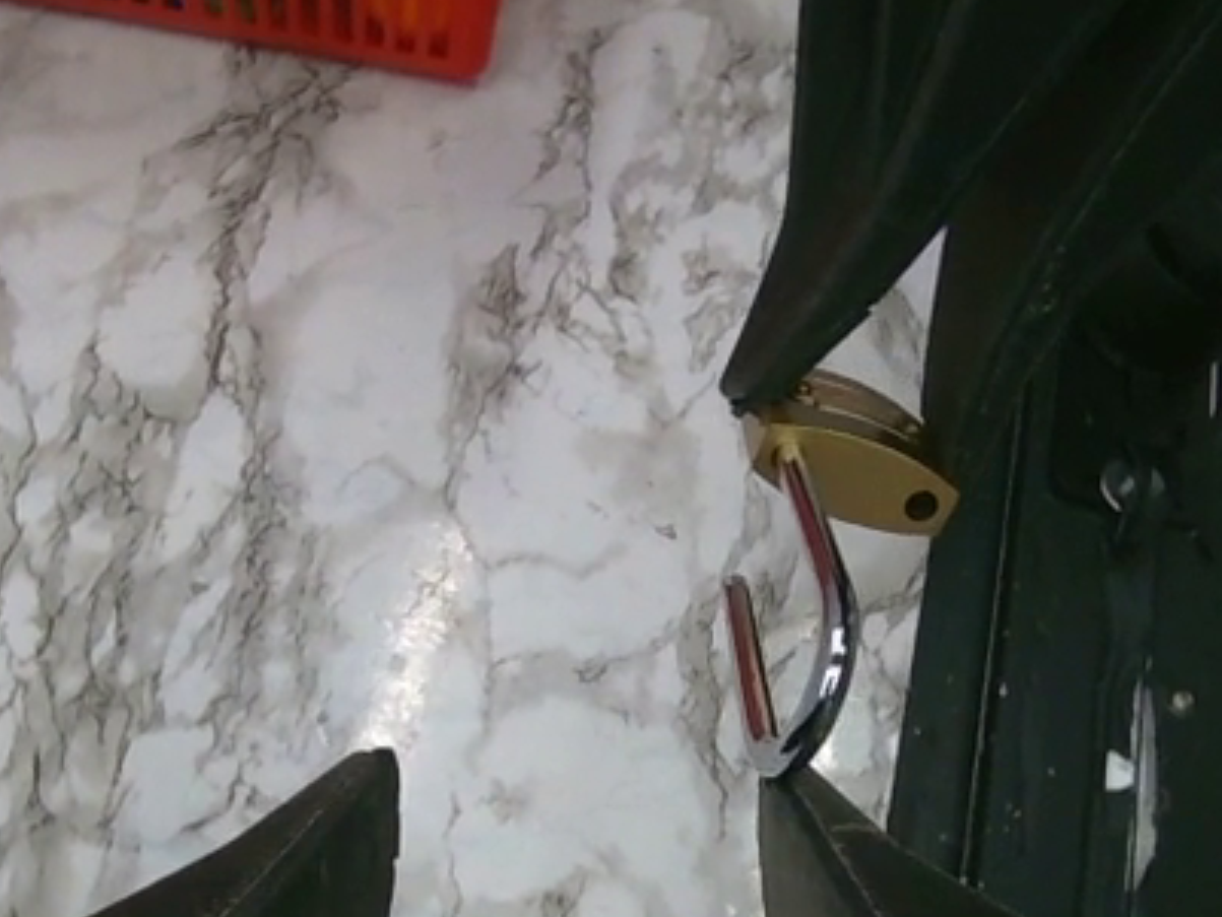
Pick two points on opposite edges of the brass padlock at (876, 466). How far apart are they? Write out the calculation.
True size: about 3.0 cm
Opposite edges: (768, 407), (952, 508)
Apparent size = sqrt((952 - 768)^2 + (508 - 407)^2) = 210 px
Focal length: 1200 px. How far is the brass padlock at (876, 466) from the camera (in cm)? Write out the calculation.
Depth = focal length * true size / apparent size = 1200 * 3.0 / 210 = 17.1 cm
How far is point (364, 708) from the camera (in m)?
0.441
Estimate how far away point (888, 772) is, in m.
0.461
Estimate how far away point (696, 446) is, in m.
0.505
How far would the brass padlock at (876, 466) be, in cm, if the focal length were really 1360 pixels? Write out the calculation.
Depth = focal length * true size / apparent size = 1360 * 3.0 / 210 = 19.4 cm
